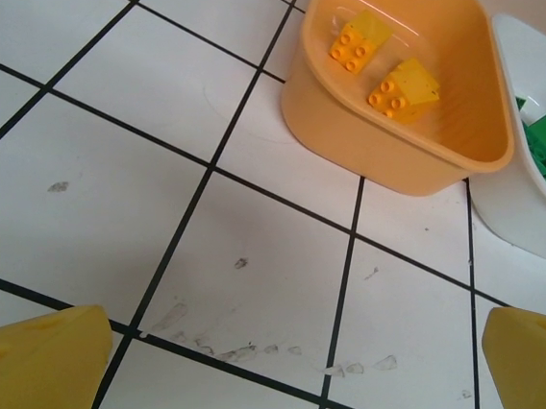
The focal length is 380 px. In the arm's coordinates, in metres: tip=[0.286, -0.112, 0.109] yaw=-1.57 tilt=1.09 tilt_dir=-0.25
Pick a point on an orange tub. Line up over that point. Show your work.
Orange tub: pixel (462, 137)
Where the gripper would land: (198, 372)
Offset right in the image: about 0.178 m
Offset up in the image: about 0.175 m
Image right, in the arm's axes = (cos(yaw), sin(yaw)) = (cos(-1.57), sin(-1.57)) = (0.001, -1.000)
Image up, in the arm's axes = (-sin(yaw), cos(yaw)) = (1.000, 0.001)
Move = offset right * image right + offset up * image up = 0.178 * (0.001, -1.000) + 0.175 * (1.000, 0.001) = (0.175, -0.178) m
Goal = tip + move = (0.286, -0.112) + (0.175, -0.178) = (0.461, -0.290) m
Distance to move = sqrt(0.175^2 + (-0.178)^2) = 0.250 m
Lined up already (within 0.02 m)? 0.250 >= 0.02, so no
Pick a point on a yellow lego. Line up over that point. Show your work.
Yellow lego: pixel (364, 34)
Where the gripper would land: (198, 372)
Offset right in the image: about 0.090 m
Offset up in the image: about 0.247 m
Image right, in the arm's axes = (cos(yaw), sin(yaw)) = (cos(-1.57), sin(-1.57)) = (0.001, -1.000)
Image up, in the arm's axes = (-sin(yaw), cos(yaw)) = (1.000, 0.001)
Move = offset right * image right + offset up * image up = 0.090 * (0.001, -1.000) + 0.247 * (1.000, 0.001) = (0.247, -0.090) m
Goal = tip + move = (0.286, -0.112) + (0.247, -0.090) = (0.533, -0.202) m
Distance to move = sqrt(0.247^2 + (-0.090)^2) = 0.263 m
Lined up already (within 0.02 m)? 0.263 >= 0.02, so no
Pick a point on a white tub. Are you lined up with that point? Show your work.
White tub: pixel (514, 200)
Where the gripper would land: (198, 372)
Offset right in the image: about 0.202 m
Offset up in the image: about 0.118 m
Image right, in the arm's axes = (cos(yaw), sin(yaw)) = (cos(-1.57), sin(-1.57)) = (0.001, -1.000)
Image up, in the arm's axes = (-sin(yaw), cos(yaw)) = (1.000, 0.001)
Move = offset right * image right + offset up * image up = 0.202 * (0.001, -1.000) + 0.118 * (1.000, 0.001) = (0.118, -0.202) m
Goal = tip + move = (0.286, -0.112) + (0.118, -0.202) = (0.404, -0.314) m
Distance to move = sqrt(0.118^2 + (-0.202)^2) = 0.234 m
Lined up (within 0.02 m)? 0.234 >= 0.02, so no
